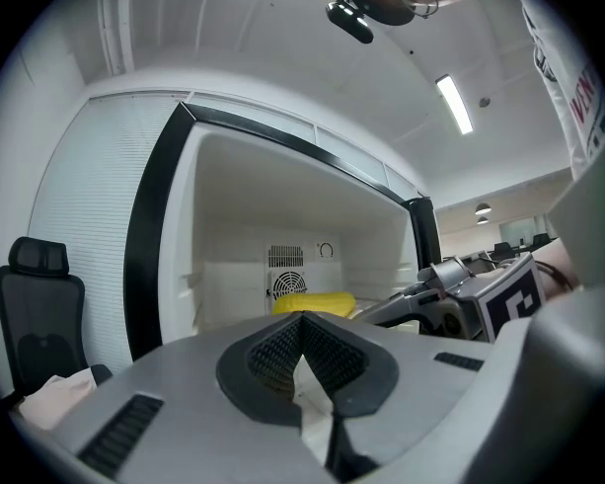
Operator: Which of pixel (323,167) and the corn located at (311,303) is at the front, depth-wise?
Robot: pixel (323,167)
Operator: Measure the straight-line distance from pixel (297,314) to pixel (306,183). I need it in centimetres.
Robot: about 13.2 centimeters
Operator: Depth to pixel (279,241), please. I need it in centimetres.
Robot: about 32.4 centimeters
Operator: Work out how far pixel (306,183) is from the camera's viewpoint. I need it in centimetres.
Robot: about 16.0 centimeters
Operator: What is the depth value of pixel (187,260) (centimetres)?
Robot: about 9.1 centimeters
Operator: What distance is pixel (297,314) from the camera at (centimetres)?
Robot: about 10.1 centimeters
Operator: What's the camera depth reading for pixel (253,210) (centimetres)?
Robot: about 21.5 centimeters
